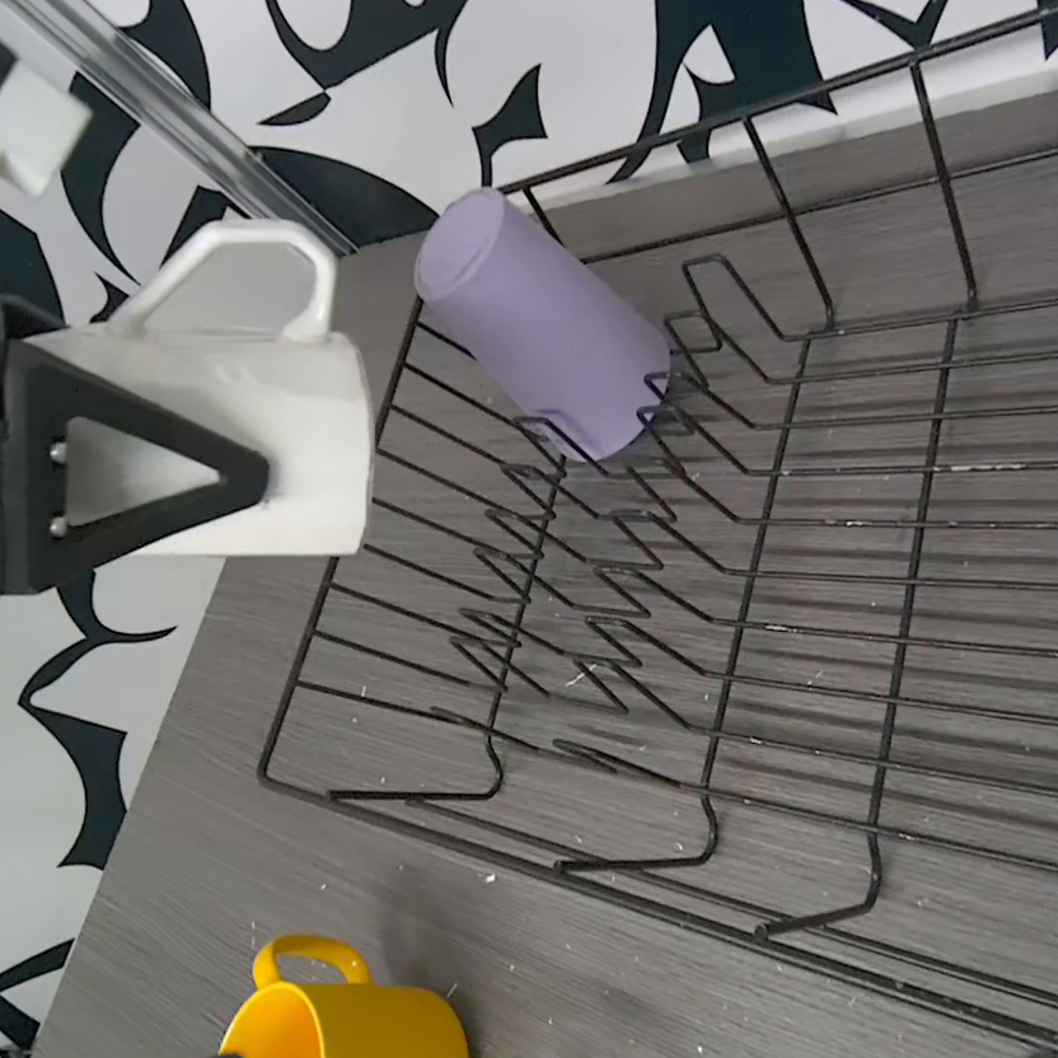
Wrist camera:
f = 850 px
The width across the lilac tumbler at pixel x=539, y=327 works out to 71mm.
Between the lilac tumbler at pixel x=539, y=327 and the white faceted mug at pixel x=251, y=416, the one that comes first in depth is the white faceted mug.
